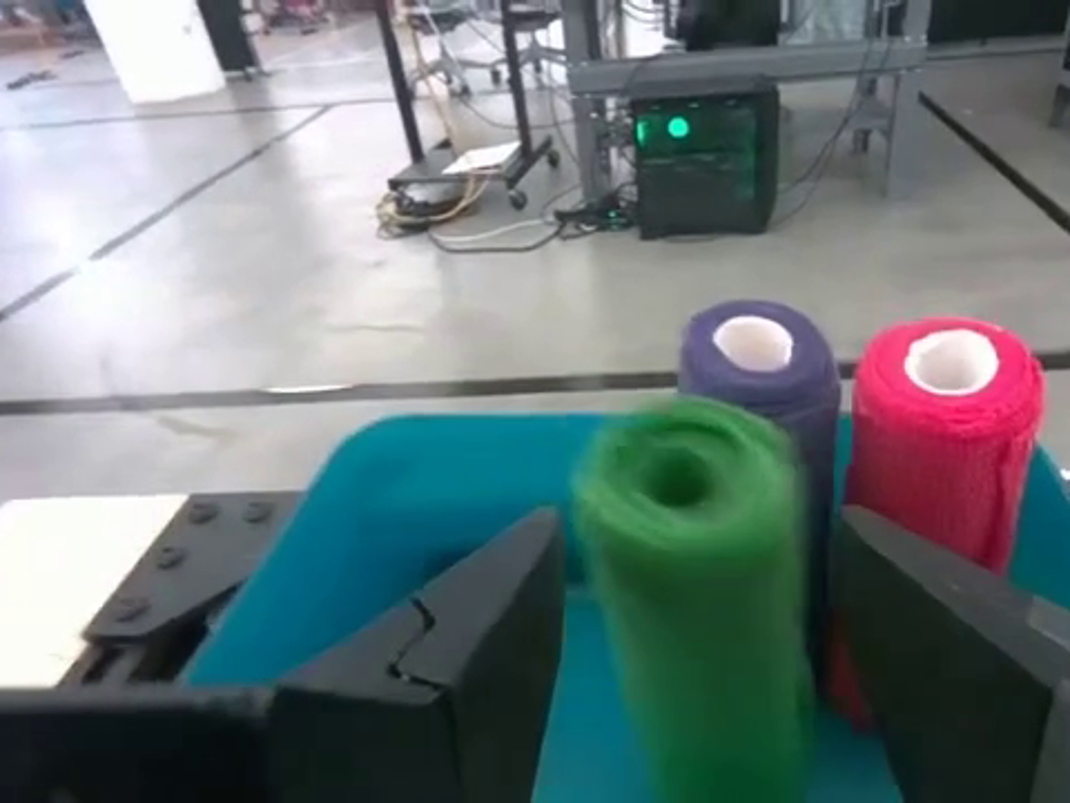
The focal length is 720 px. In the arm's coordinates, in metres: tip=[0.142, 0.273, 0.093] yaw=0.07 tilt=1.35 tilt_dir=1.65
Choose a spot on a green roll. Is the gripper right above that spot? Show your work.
Green roll: pixel (685, 494)
Going straight down, the gripper lands at: (709, 534)
Error right in the image ≈ -0.003 m
Error up in the image ≈ -0.004 m
Image right, in the arm's axes = (cos(yaw), sin(yaw)) = (cos(0.07), sin(0.07)) = (0.998, 0.070)
Image up, in the arm's axes = (-sin(yaw), cos(yaw)) = (-0.070, 0.998)
Move = error right * image right + error up * image up = -0.003 * (0.998, 0.070) + (-0.004) * (-0.070, 0.998) = (-0.003, -0.004) m
Target = tip + move = (0.142, 0.273) + (-0.003, -0.004) = (0.139, 0.269) m
Distance to move = sqrt((-0.003)^2 + (-0.004)^2) = 0.005 m
Lined up (within 0.02 m)? 0.005 < 0.02, so yes
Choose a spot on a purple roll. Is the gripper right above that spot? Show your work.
Purple roll: pixel (759, 360)
Going straight down, the gripper lands at: (709, 534)
Error right in the image ≈ 0.015 m
Error up in the image ≈ 0.051 m
Image right, in the arm's axes = (cos(yaw), sin(yaw)) = (cos(0.07), sin(0.07)) = (0.998, 0.070)
Image up, in the arm's axes = (-sin(yaw), cos(yaw)) = (-0.070, 0.998)
Move = error right * image right + error up * image up = 0.015 * (0.998, 0.070) + 0.051 * (-0.070, 0.998) = (0.011, 0.052) m
Target = tip + move = (0.142, 0.273) + (0.011, 0.052) = (0.153, 0.325) m
Distance to move = sqrt(0.011^2 + 0.052^2) = 0.053 m
Lined up (within 0.02 m)? 0.053 >= 0.02, so no
